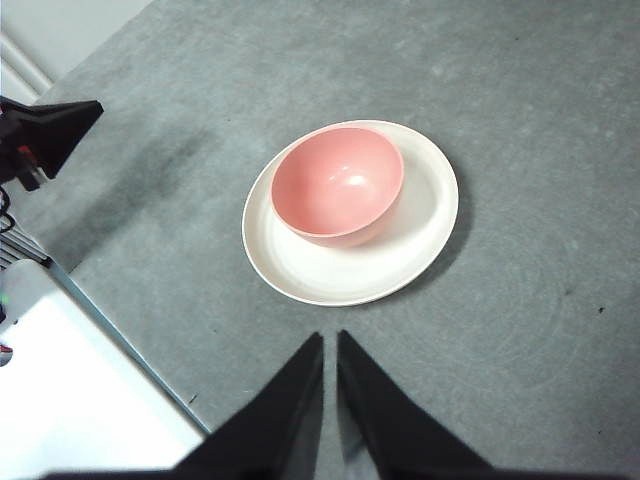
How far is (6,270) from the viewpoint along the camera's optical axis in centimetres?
52.2

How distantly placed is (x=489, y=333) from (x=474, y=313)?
0.019 meters

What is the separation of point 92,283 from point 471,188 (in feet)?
1.298

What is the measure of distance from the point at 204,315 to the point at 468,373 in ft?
0.782

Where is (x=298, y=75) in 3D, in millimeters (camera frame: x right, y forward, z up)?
(-37, 561, 203)

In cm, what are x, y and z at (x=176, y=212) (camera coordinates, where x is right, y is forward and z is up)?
(-16.7, 49.9, 2.9)

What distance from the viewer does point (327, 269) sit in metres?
0.408

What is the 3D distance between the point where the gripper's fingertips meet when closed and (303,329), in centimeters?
27.2

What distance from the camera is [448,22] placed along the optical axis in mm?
536

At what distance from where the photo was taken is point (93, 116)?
479 millimetres

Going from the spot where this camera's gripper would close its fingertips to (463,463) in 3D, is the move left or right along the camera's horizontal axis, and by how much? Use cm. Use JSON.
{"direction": "right", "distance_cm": 1.9}

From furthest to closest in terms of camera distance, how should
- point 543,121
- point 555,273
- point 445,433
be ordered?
point 543,121
point 555,273
point 445,433

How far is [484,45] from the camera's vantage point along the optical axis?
50.1cm

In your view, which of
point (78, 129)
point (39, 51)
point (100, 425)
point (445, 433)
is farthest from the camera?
point (39, 51)

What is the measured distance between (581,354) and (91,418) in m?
0.404

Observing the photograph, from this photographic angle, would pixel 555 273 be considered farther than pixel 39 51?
No

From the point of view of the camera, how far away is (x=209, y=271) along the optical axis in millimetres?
447

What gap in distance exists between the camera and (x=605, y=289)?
33.9 centimetres

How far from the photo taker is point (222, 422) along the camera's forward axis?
1.203 feet

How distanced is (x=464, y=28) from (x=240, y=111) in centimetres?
28.1

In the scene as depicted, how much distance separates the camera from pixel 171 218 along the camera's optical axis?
49.6 cm

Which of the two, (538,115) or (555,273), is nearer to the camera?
(555,273)

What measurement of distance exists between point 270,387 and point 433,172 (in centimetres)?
35.5

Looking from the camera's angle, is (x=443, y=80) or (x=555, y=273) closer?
(x=555, y=273)

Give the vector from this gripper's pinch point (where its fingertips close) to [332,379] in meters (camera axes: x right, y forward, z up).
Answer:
(0.003, 0.237, -0.083)

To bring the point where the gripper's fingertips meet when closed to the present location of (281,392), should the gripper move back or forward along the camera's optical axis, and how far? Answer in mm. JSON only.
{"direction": "back", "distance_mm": 35}

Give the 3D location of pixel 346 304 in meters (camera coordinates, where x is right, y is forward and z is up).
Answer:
(0.015, 0.366, -0.054)
